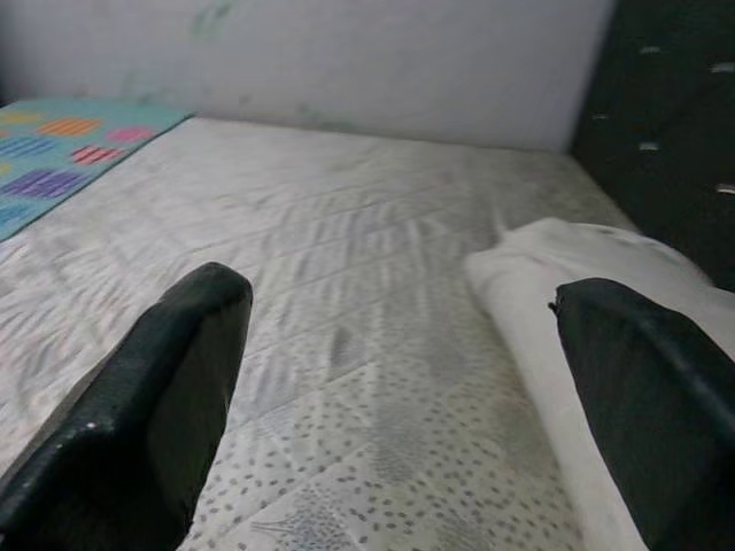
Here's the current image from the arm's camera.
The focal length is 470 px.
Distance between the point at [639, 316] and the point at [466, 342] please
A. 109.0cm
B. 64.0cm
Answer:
B. 64.0cm
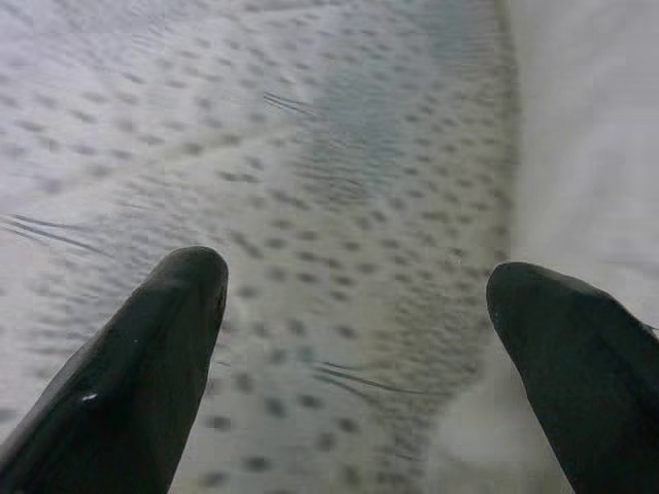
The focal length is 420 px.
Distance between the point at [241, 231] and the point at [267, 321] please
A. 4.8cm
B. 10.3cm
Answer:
A. 4.8cm
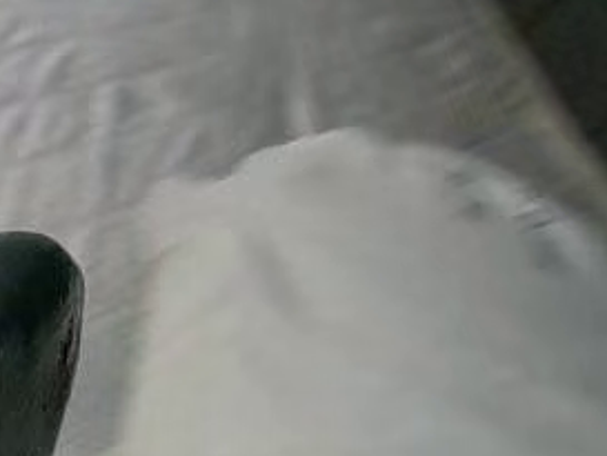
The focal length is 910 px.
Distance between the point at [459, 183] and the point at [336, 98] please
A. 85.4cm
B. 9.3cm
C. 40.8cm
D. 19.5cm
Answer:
C. 40.8cm
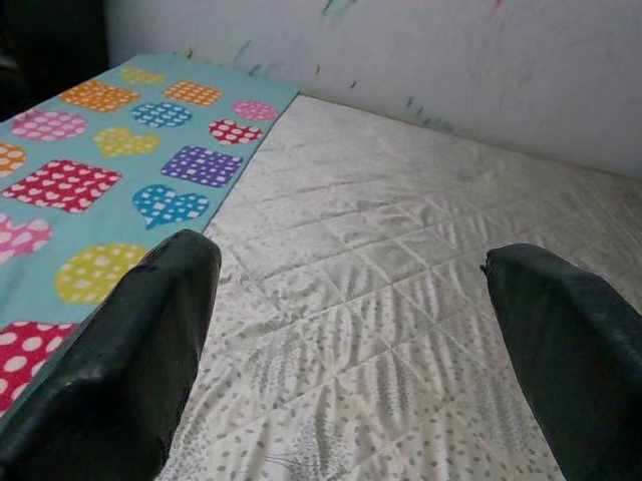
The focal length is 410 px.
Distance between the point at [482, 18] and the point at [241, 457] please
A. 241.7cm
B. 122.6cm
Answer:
B. 122.6cm
